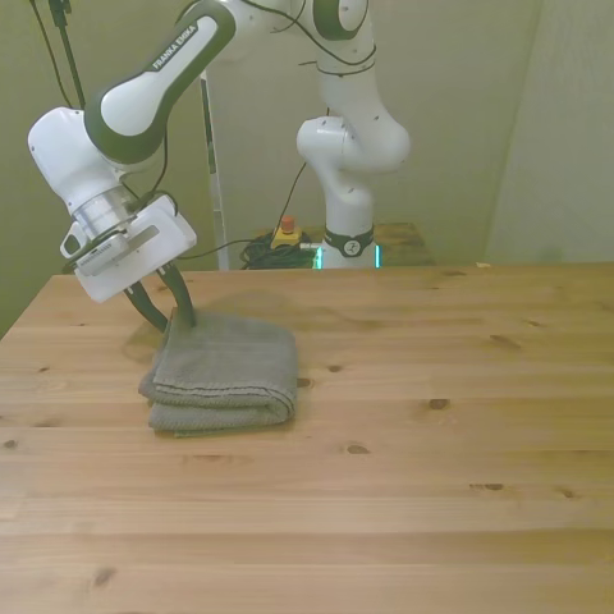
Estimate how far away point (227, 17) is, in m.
0.670
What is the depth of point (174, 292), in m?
0.736
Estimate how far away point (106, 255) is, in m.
0.740
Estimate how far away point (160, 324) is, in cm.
77.1
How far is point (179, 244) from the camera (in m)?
0.696
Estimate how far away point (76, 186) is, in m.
0.684
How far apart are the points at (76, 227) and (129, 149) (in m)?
0.154
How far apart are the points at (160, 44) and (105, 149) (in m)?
0.151
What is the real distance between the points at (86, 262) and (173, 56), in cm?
31.3
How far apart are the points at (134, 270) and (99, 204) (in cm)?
10.5
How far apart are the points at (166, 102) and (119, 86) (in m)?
0.058
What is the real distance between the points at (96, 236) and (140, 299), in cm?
11.5
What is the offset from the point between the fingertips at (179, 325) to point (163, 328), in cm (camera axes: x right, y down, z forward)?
-2.6, 0.4, 0.2
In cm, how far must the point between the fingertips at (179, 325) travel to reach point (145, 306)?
5.9
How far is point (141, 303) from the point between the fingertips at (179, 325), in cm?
6.6
